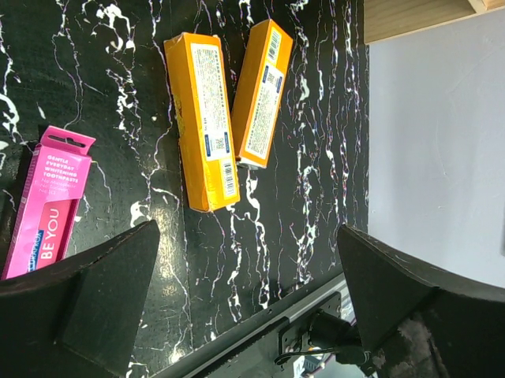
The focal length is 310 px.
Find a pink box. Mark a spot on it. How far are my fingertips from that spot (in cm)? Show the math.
Where the fingertips would meet: at (249, 231), depth ≈ 14.9 cm
Pink box: at (53, 190), depth ≈ 23.6 cm
Forward = object depth − fingertip depth = 23.6 − 14.9 = 8.7 cm
Right of the fingertips ≈ -15.3 cm
Down from the fingertips ≈ -2.0 cm
Straight-line distance = √(forward² + right² + down²) = √(8.7² + (-15.3)² + (-2.0)²) = 17.7 cm
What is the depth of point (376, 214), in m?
0.774
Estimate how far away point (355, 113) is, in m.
0.657
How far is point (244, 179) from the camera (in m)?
0.430
